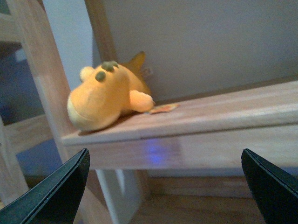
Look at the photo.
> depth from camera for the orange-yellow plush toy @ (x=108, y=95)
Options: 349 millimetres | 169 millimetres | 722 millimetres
349 millimetres
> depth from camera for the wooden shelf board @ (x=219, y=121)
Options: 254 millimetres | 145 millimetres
254 millimetres
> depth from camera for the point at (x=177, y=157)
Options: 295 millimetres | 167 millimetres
295 millimetres
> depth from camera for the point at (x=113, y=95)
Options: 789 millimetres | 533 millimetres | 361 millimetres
361 millimetres
